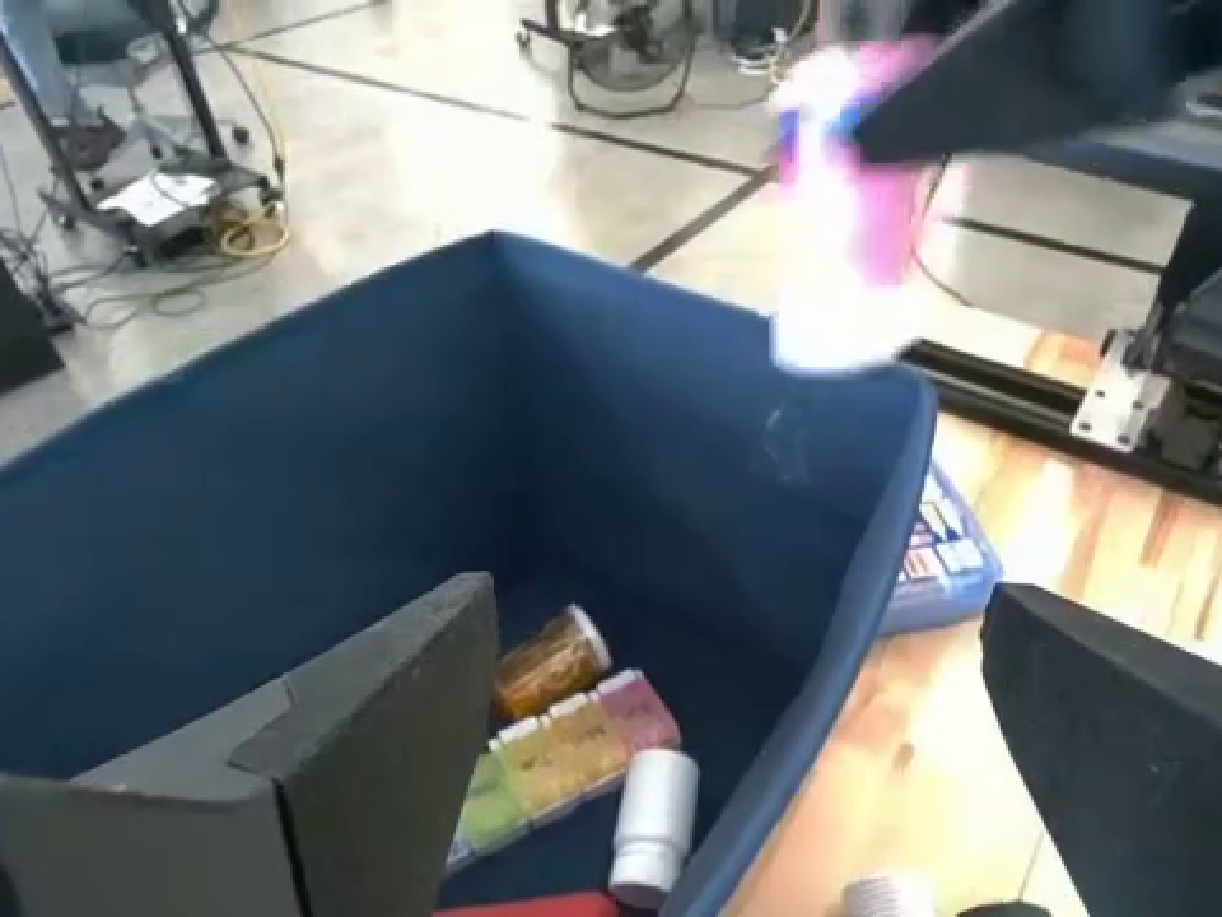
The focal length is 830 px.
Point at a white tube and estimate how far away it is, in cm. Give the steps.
Position in the image: (660, 788)
Endpoints: (618, 824), (691, 833)
Span in the image = √((691 - 618)² + (833 - 824)²) = 74 px
Real span ≈ 3.8 cm
Depth = focal length · real span / span in the image = 830 · 3.8 / 74 = 42.6 cm
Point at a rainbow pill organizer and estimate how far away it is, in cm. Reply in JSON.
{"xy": [948, 576], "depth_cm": 54.3}
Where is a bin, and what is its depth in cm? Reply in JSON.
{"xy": [518, 416], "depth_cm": 50.8}
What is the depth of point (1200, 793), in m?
0.068
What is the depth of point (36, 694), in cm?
32.8
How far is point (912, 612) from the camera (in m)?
0.543
